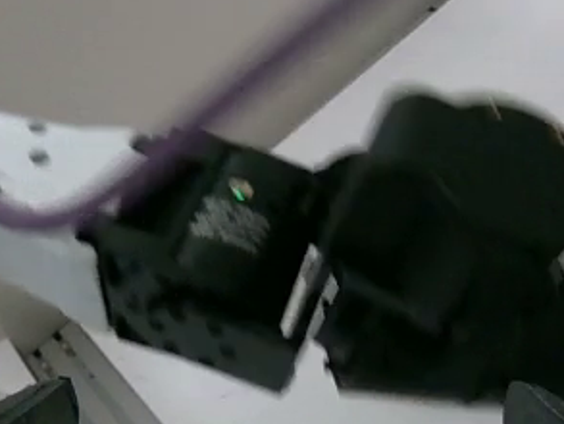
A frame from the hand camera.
In this image, the depth of pixel 228,399 is roughly 64 cm.
In this image, the depth of pixel 289,164 is roughly 29 cm.
In this image, the depth of pixel 559,10 is roughly 86 cm.
